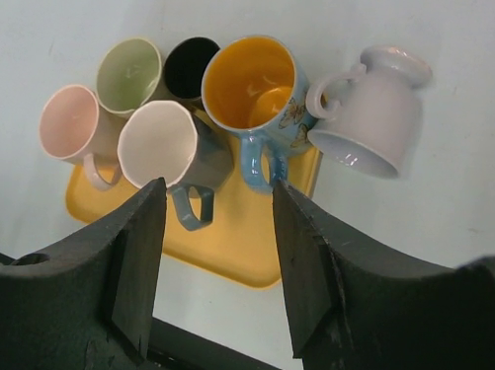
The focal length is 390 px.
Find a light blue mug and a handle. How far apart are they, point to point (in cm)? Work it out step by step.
Light blue mug: pixel (255, 87), depth: about 38.8 cm
Handle: pixel (179, 191), depth: about 33.3 cm
Difference across the image: about 12.1 cm
Depth difference = 38.8 - 33.3 = 5.5 cm
Total distance = sqrt(difference across the image^2 + depth difference^2) = sqrt(12.1^2 + 5.5^2) = 13.3 cm
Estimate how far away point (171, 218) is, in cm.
44.1
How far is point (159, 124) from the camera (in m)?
0.359
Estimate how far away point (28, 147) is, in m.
0.571
